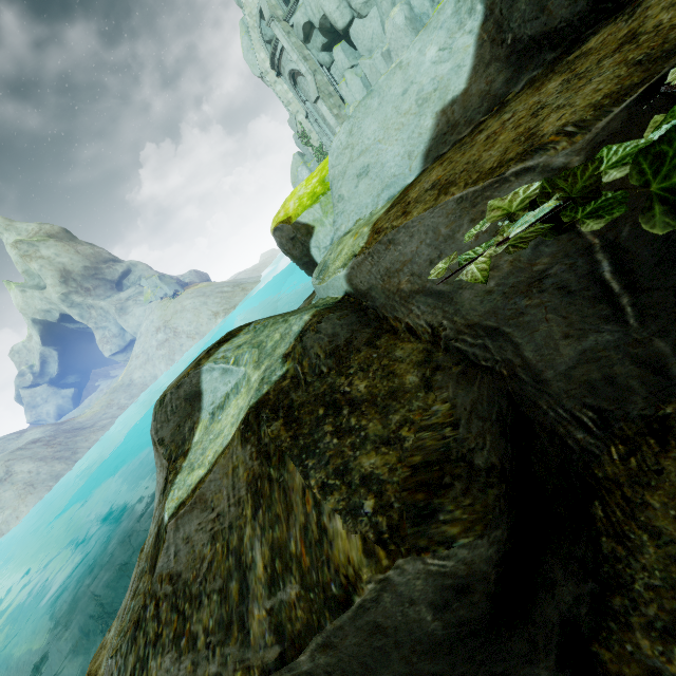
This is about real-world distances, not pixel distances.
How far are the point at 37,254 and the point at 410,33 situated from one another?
57915 mm

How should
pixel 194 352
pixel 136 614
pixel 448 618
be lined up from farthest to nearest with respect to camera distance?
pixel 194 352
pixel 136 614
pixel 448 618

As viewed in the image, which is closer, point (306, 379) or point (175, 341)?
point (306, 379)

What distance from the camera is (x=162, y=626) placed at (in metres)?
1.88

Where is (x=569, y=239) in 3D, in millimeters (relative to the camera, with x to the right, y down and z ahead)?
(972, -414, 1417)

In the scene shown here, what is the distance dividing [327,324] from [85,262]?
6545 centimetres

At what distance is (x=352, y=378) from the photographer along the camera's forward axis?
7.02ft

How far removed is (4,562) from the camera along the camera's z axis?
74.3 ft

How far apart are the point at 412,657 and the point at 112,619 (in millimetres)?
24743

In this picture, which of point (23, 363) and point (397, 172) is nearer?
point (397, 172)

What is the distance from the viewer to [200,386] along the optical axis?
3152mm

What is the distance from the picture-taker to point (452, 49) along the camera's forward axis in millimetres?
2455

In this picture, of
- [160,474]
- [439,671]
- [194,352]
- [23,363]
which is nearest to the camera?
[439,671]

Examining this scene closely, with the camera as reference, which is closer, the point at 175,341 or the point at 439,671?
the point at 439,671

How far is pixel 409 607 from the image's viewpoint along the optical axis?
47.4 inches

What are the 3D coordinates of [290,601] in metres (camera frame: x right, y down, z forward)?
(-0.20, 1.13, 1.45)

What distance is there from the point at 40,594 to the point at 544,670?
28.6 metres

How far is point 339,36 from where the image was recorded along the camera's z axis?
90.2ft

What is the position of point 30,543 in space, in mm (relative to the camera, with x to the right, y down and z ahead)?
(-20710, 13818, 22734)

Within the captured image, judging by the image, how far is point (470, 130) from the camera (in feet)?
8.33

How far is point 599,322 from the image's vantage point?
1.50 meters

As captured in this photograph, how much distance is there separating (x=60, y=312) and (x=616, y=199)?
69.9m

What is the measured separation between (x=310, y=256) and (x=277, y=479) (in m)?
4.47
